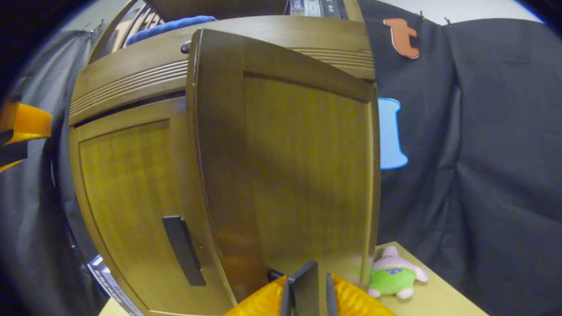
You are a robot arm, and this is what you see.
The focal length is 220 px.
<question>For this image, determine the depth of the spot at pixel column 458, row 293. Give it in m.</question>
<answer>0.327</answer>
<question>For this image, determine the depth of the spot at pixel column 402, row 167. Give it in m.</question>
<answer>0.726</answer>
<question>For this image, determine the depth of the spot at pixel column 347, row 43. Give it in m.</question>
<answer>0.282</answer>
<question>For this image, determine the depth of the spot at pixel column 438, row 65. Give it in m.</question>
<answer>0.703</answer>
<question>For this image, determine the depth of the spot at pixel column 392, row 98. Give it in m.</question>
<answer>0.710</answer>
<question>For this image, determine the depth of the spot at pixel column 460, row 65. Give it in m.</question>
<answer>0.663</answer>
